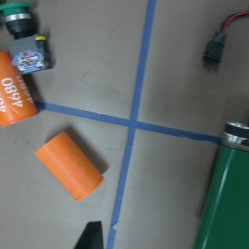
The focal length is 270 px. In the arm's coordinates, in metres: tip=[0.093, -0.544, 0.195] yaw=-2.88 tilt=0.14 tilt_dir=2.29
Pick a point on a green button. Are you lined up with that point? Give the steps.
Green button: at (16, 16)
Where the gripper would land: (161, 136)
Error right in the picture ≈ -0.166 m
Error up in the picture ≈ 0.150 m
Picture right, in the arm's axes = (cos(yaw), sin(yaw)) = (cos(-2.88), sin(-2.88)) = (-0.966, -0.259)
Picture up, in the arm's axes = (-sin(yaw), cos(yaw)) = (0.259, -0.966)
Move = error right * picture right + error up * picture up = -0.166 * (-0.966, -0.259) + 0.150 * (0.259, -0.966) = (0.199, -0.102) m
Target = tip + move = (0.093, -0.544) + (0.199, -0.102) = (0.292, -0.646) m
Distance to move = sqrt(0.199^2 + (-0.102)^2) = 0.224 m
Lined up (within 0.02 m)? 0.224 >= 0.02, so no
